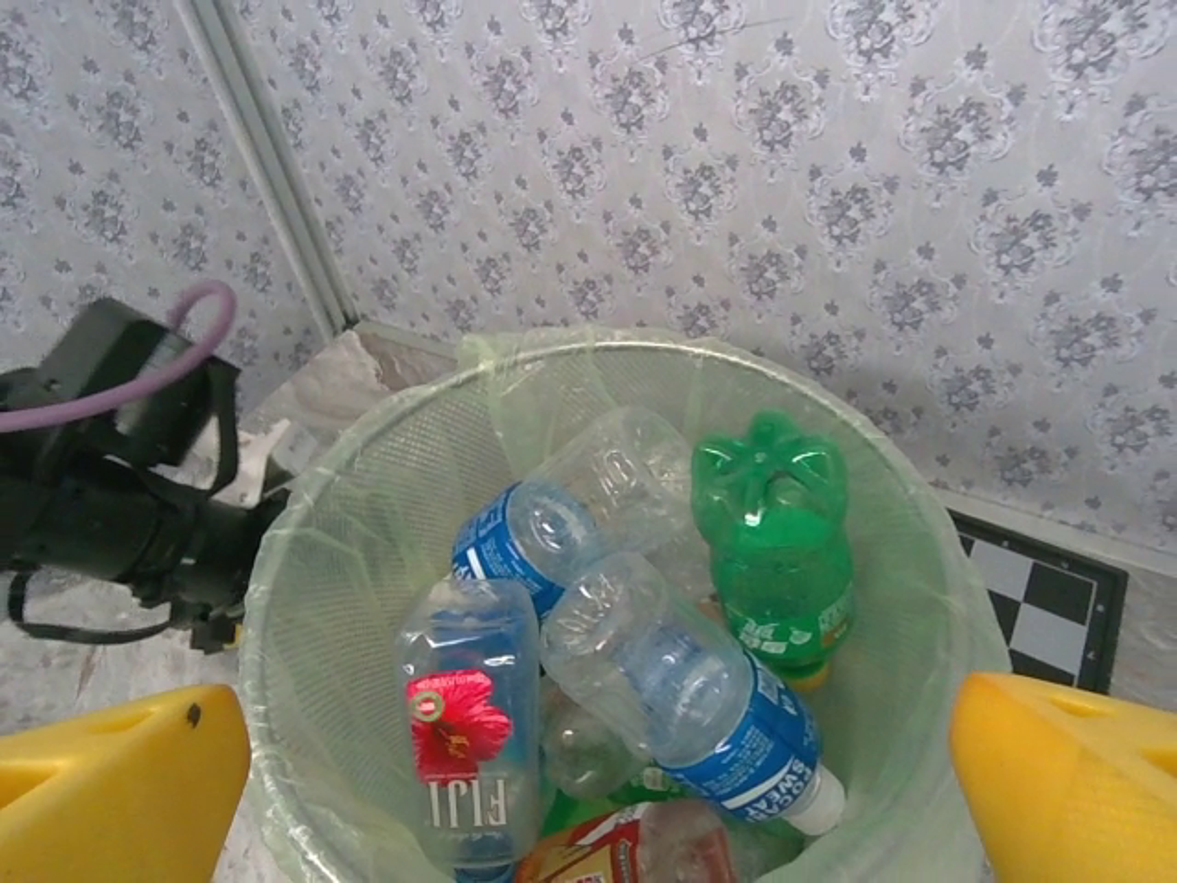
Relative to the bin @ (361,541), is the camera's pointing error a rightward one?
yes
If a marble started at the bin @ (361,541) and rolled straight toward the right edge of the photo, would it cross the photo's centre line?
yes
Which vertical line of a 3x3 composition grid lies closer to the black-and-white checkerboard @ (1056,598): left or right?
right
